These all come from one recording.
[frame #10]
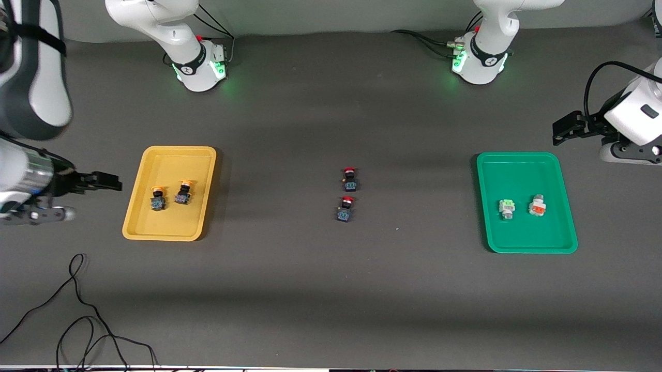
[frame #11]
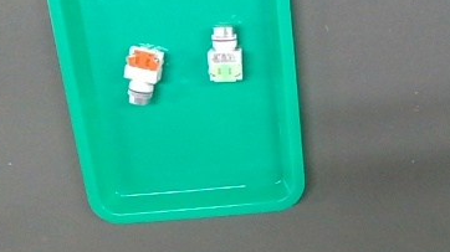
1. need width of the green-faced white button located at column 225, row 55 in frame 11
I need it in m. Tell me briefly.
Best guess: 0.037 metres.
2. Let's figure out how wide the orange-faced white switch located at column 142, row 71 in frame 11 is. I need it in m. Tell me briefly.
Around 0.040 metres across.
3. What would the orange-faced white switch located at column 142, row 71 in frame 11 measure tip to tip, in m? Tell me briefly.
0.069 metres or so.
